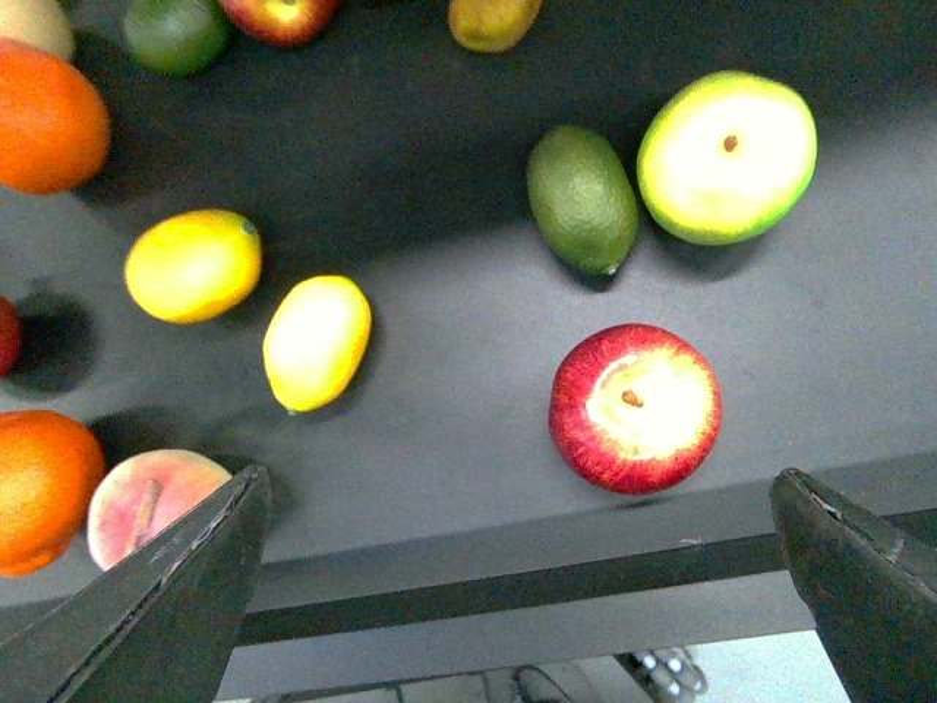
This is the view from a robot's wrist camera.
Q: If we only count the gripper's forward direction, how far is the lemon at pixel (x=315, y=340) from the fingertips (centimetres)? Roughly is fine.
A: About 21 cm
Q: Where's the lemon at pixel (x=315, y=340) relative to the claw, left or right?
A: Left
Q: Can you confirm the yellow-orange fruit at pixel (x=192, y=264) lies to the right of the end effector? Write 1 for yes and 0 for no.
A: 0
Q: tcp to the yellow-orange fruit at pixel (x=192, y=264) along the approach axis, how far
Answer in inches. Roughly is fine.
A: About 10 in
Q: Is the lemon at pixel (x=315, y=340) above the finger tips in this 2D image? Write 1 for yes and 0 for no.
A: 1
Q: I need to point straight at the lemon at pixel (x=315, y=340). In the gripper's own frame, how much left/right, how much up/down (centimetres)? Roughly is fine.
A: Left: 9 cm, down: 8 cm
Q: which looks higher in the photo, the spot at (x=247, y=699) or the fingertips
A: The fingertips
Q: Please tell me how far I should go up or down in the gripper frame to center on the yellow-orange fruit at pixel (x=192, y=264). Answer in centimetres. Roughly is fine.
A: Down: 6 cm
